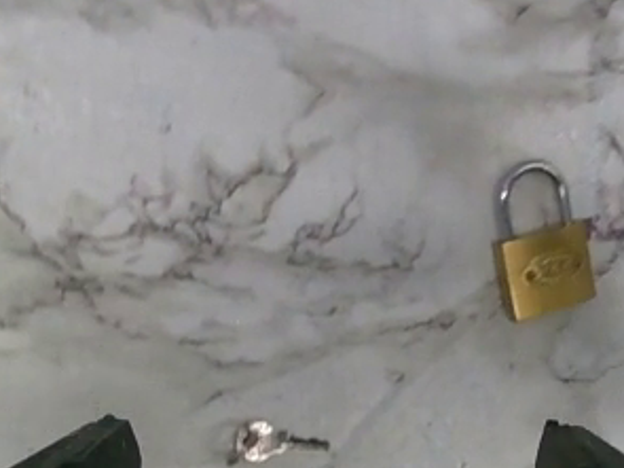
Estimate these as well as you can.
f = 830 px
### The length of the small brass padlock is what? Measure in centimeters. Use a full sentence.
Measured along its longest side, the small brass padlock is about 5.8 cm.

### Tell me the distance from the viewpoint to the small brass padlock. Measure in centimeters. Use a full sentence.
The distance between the lens and the small brass padlock is 31.3 cm.

